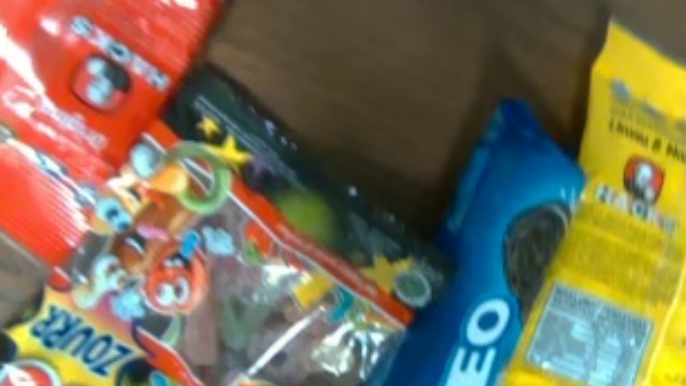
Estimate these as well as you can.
estimated 3D distance, the surface at <559, 248> to the surface at <50, 317> - 17.7 cm.
estimated 3D distance, the surface at <606, 242> to the surface at <177, 152> - 15.8 cm.
estimated 3D distance, the surface at <298, 25> to the surface at <584, 43> - 12.3 cm.
depth to the surface at <584, 43> - 31.0 cm.
distant one of the surface at <559, 248>, the surface at <50, 317> - The surface at <559, 248>.
